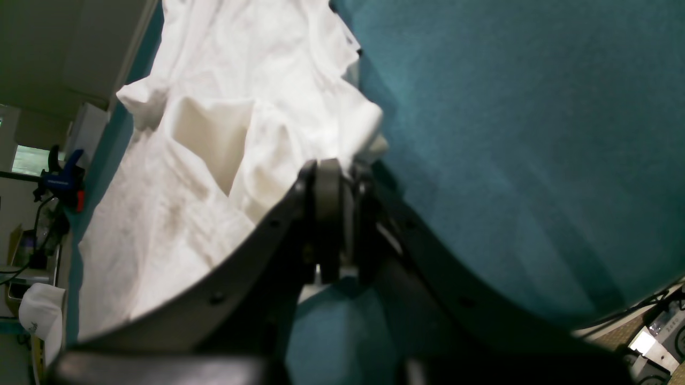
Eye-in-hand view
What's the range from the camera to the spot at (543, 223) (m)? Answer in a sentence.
The distance between the lens and the spot at (543, 223) is 0.097 metres.
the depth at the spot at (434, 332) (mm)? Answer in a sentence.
The spot at (434, 332) appears at a camera distance of 61 millimetres.
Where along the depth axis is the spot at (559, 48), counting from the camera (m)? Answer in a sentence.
From the lens, the spot at (559, 48) is about 0.101 metres away.
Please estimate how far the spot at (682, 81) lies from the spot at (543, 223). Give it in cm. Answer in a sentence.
The actual distance between the spot at (682, 81) and the spot at (543, 223) is close to 5.3 centimetres.
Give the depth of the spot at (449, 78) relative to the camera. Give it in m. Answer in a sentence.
The spot at (449, 78) lies at roughly 0.126 metres from the camera.
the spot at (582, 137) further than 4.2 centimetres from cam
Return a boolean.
True
